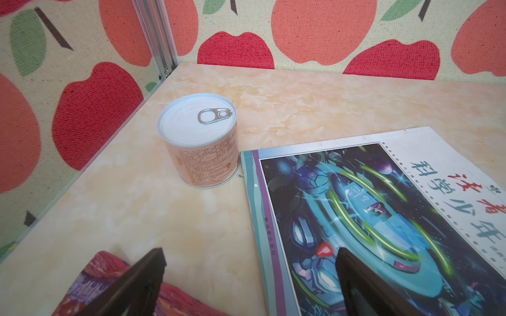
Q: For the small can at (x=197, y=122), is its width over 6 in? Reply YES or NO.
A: NO
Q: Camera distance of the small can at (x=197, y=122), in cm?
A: Around 16.4 cm
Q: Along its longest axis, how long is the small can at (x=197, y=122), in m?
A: Around 0.093 m
